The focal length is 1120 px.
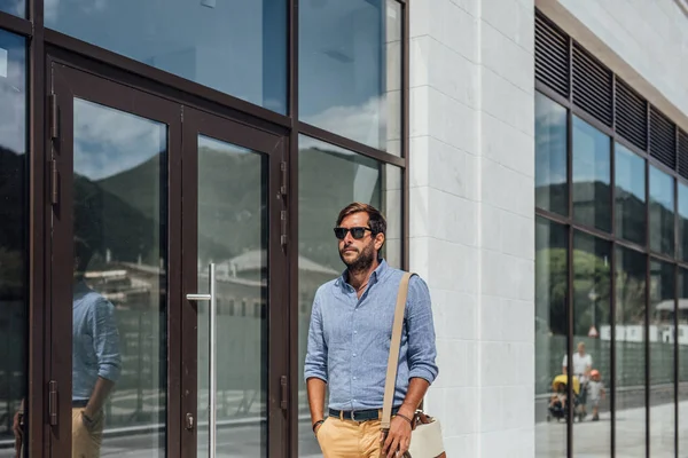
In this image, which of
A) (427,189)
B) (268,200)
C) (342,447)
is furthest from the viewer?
(427,189)

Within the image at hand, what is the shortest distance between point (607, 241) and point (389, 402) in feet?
27.8

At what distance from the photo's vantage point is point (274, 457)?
675 centimetres

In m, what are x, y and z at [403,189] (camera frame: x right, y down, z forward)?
(0.45, -0.30, 8.42)

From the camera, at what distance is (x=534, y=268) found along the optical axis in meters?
10.6

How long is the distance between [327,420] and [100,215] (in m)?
1.50

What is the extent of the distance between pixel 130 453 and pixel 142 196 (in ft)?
4.32

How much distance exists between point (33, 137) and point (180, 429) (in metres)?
1.80

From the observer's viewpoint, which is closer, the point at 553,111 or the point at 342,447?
the point at 342,447

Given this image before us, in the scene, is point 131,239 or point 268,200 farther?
point 268,200

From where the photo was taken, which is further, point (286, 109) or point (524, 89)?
point (524, 89)

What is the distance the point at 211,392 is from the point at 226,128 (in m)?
1.54

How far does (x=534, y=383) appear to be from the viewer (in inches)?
416

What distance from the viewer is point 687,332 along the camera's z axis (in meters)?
17.0

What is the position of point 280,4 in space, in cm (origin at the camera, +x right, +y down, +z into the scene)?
(-41, -145, 721)

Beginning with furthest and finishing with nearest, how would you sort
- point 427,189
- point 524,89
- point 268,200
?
1. point 524,89
2. point 427,189
3. point 268,200

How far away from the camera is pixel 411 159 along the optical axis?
27.6 ft

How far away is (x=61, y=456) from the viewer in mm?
5152

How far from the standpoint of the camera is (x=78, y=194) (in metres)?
5.37

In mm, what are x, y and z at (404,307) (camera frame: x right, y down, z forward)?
(276, 360, 5121)

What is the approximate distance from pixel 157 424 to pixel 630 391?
9493 millimetres

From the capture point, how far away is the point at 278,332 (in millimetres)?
6812

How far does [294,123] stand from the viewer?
23.4 feet
